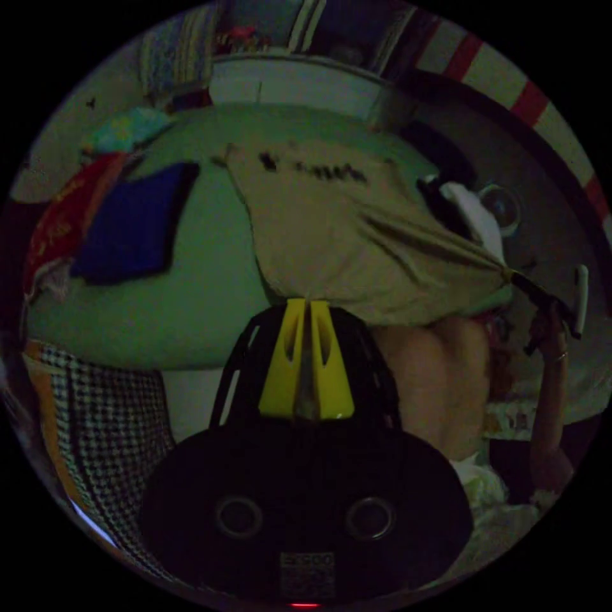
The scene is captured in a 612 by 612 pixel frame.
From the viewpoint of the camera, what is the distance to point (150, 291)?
1.020ft

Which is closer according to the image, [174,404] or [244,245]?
[244,245]

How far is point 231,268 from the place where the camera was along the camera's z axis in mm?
363

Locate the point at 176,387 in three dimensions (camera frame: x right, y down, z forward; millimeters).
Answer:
(-672, 378, 711)

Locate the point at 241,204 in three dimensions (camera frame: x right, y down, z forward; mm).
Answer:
(-180, -282, 405)

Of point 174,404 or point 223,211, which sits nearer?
point 223,211

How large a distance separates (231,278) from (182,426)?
87.0cm

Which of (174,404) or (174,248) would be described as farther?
(174,404)

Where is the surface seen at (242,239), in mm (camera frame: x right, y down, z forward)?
(-156, -169, 382)

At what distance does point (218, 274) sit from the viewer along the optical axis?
0.354 m

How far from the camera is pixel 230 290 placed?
1.158 ft

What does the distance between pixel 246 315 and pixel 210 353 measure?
11.7 centimetres

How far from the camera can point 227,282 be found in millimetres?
355

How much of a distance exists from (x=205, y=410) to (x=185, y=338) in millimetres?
636

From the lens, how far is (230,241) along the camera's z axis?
1.230 ft

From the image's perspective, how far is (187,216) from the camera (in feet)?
1.199

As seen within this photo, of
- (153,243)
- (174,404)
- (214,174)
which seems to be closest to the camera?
(153,243)

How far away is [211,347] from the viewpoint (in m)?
0.340

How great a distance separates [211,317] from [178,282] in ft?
0.385

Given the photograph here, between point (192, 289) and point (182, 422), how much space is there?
31.52 inches

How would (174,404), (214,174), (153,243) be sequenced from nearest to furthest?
1. (153,243)
2. (214,174)
3. (174,404)

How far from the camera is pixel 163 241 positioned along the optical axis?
1.006ft

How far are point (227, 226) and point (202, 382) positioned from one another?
29.13 inches
